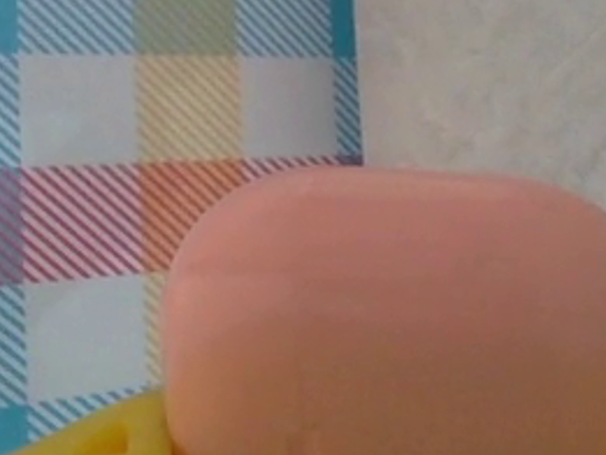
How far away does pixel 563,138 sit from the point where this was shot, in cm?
Roughly 48.6 cm from the viewpoint.
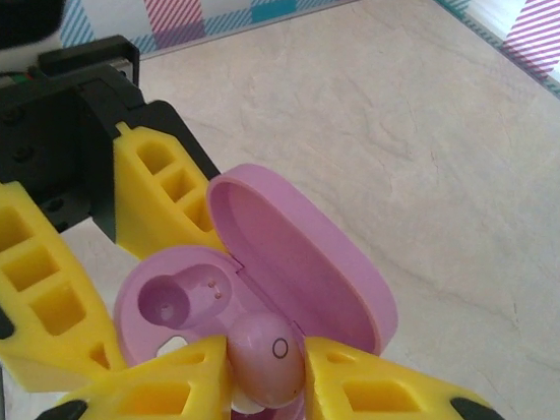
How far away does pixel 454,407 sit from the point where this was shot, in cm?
Roughly 6.2 cm from the viewpoint.
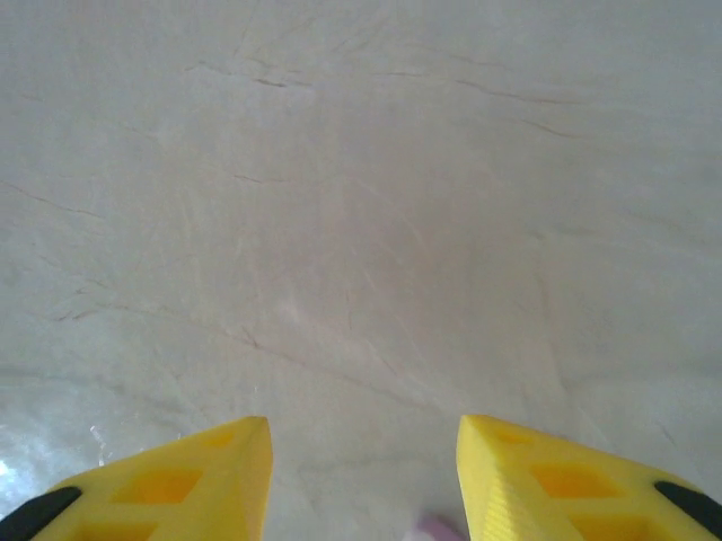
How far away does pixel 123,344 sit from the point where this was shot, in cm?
Roughly 16.6 cm from the viewpoint.
